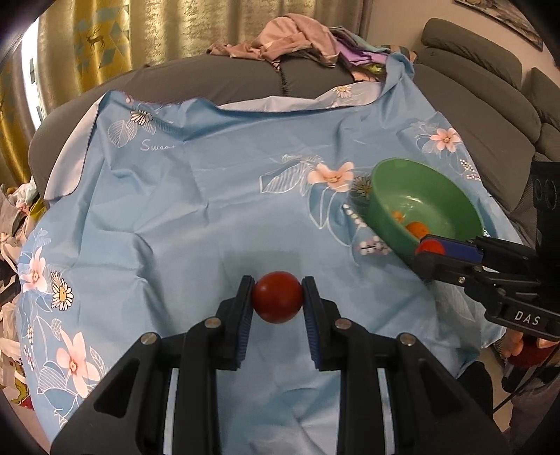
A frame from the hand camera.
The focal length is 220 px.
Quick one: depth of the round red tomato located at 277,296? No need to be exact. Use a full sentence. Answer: Judging by eye, the round red tomato located at 277,296 is 10 centimeters from the camera.
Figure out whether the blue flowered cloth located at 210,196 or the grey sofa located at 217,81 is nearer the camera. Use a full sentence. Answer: Looking at the grey sofa located at 217,81 and the blue flowered cloth located at 210,196, what sits nearer the lens is the blue flowered cloth.
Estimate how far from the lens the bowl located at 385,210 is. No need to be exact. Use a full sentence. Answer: The bowl located at 385,210 sits 23 centimeters from the camera.
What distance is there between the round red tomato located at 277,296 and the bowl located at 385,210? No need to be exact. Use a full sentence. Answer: From the round red tomato located at 277,296 to the bowl located at 385,210 it is 19 centimeters.
